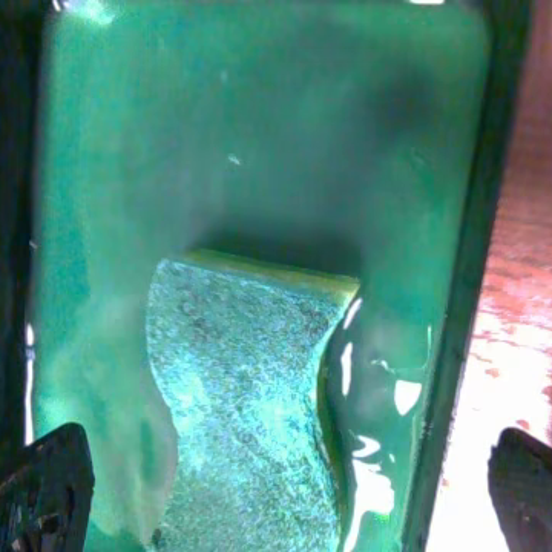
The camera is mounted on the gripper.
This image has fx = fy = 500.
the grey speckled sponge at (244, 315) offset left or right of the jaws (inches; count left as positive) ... 0.6
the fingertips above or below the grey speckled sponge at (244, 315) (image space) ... below
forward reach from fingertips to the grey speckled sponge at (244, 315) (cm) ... 7.1
